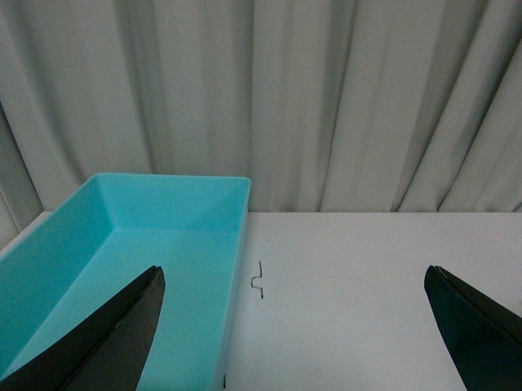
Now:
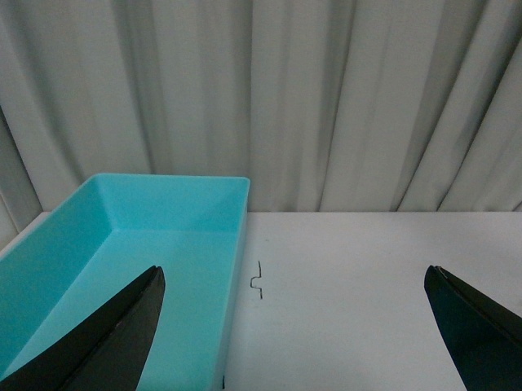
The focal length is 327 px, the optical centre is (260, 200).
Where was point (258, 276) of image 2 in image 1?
[259, 276]
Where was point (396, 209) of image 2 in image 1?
[397, 210]
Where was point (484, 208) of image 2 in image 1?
[484, 209]
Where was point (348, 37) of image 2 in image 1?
[349, 37]
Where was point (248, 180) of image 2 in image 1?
[249, 180]
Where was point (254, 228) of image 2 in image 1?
[254, 228]
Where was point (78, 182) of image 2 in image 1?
[79, 182]
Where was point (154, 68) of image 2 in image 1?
[155, 67]
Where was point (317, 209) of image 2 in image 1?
[318, 210]
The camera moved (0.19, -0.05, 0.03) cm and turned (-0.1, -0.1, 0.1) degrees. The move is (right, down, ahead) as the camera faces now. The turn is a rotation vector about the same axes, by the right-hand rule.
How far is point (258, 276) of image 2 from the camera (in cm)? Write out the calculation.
Match in image 1: (259, 276)
Lens distortion: small
Corrected for the turn = (259, 276) rotated by (0.1, 0.1, -0.1) degrees = (260, 275)
Disparity in x = 260 - 258 = 2 px, too small to triangulate
Depth ~ 45.6 cm
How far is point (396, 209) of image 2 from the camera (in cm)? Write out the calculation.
Match in image 1: (397, 210)
Lens distortion: small
Corrected for the turn = (397, 210) rotated by (0.1, 0.1, -0.1) degrees = (398, 209)
Disparity in x = 398 - 396 = 2 px, too small to triangulate
Depth ~ 60.3 cm
